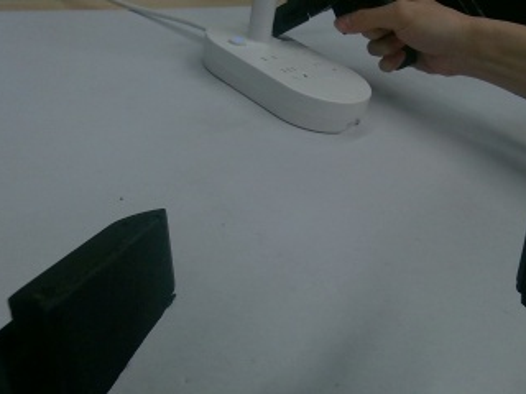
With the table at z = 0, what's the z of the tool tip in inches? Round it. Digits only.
3
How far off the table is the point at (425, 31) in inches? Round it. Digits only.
3
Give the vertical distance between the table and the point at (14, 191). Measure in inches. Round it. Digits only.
0
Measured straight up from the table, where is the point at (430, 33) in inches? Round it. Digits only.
3
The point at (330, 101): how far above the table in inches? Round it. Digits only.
1
